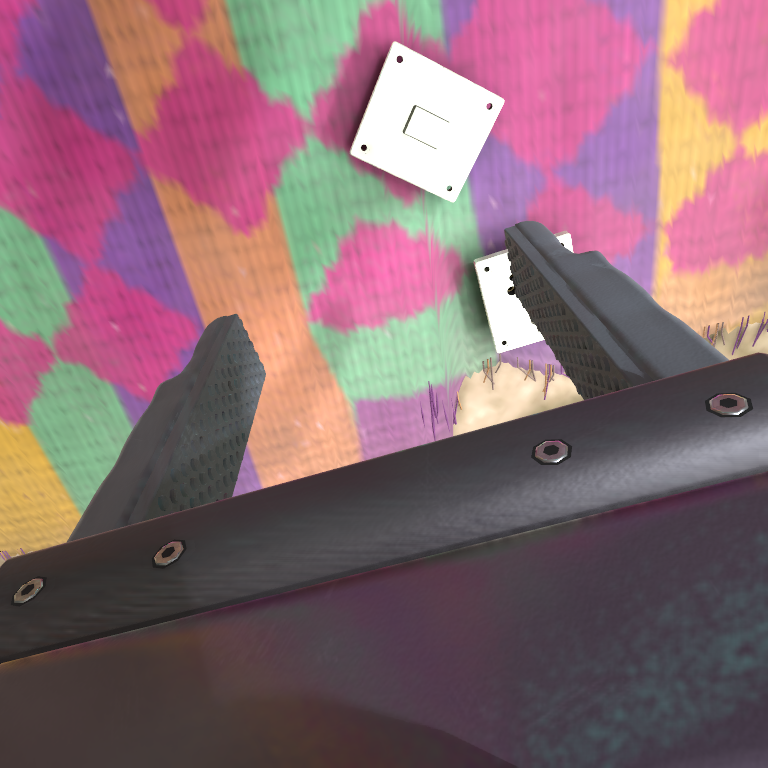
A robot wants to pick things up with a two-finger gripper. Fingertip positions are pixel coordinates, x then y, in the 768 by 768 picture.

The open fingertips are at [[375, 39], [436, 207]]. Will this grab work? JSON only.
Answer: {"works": true}

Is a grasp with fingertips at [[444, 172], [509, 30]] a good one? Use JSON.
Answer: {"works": false, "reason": "finger_hits_object"}

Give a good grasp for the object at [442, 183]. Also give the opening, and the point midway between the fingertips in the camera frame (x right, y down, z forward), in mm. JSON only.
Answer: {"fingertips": [[348, 86], [490, 157]], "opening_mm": 85, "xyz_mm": [20, -140, 307]}

